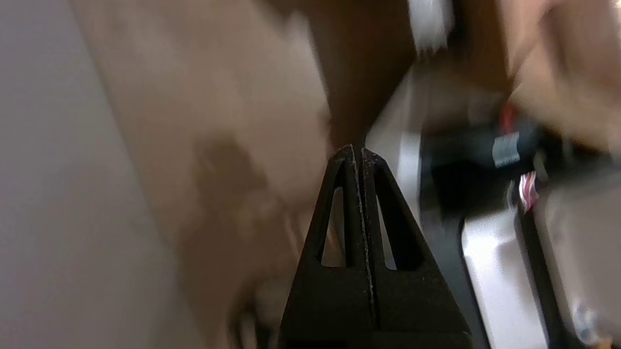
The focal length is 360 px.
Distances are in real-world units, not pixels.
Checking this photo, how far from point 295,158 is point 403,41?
363 mm

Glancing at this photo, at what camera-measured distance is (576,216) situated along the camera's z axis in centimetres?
29.5

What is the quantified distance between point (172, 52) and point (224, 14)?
14.7 centimetres

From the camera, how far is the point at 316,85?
831 mm

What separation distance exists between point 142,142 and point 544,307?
2.789ft

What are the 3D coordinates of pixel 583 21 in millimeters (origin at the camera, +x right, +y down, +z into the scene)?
(216, -121, 273)

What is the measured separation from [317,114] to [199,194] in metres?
0.35

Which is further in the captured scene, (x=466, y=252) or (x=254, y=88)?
(x=254, y=88)

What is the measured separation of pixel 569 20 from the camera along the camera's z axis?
10.90 inches

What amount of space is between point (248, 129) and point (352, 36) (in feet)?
1.04

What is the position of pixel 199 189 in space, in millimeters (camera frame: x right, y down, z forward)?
(-269, 36, 900)

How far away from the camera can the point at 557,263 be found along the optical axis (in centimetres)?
30.2

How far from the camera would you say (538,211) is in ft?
1.00

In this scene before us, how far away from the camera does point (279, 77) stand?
32.69 inches

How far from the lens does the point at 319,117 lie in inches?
33.35

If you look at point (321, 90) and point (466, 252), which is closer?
point (466, 252)

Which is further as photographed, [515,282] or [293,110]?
[293,110]

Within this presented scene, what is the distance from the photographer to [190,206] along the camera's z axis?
2.989ft

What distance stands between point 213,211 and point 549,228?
29.78 inches

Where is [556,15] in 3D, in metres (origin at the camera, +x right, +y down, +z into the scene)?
(0.198, -0.128, 0.279)

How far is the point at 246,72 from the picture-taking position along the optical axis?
830 millimetres
